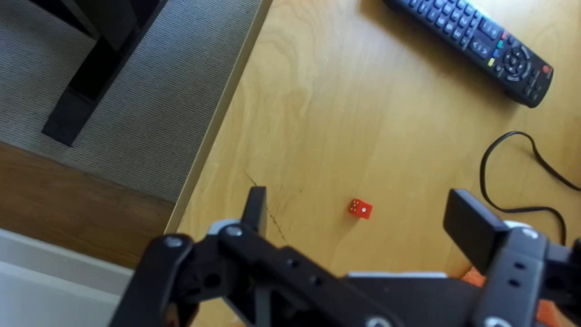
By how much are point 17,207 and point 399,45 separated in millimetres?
1101

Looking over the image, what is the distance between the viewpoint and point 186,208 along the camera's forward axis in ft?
0.949

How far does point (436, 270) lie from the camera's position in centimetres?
35.2

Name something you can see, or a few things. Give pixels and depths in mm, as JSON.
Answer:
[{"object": "small red die", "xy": [361, 209], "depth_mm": 313}]

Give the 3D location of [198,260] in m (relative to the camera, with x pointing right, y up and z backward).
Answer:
(-0.031, -0.031, -0.109)

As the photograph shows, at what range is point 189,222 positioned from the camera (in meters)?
0.289

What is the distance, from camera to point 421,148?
346 millimetres

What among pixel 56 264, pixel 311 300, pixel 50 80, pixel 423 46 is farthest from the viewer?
pixel 50 80

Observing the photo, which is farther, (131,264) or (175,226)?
(131,264)

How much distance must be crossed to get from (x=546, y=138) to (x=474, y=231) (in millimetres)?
339

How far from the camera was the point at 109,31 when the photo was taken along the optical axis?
0.772 meters

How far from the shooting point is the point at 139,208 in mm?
1017

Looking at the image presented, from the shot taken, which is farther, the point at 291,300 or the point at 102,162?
the point at 102,162

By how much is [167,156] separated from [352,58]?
83.8 centimetres

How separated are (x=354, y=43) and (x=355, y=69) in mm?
25

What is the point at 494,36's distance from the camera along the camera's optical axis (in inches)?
13.04

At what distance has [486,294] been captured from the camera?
7.7cm

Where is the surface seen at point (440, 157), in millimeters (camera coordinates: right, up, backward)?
(157, 7, -352)
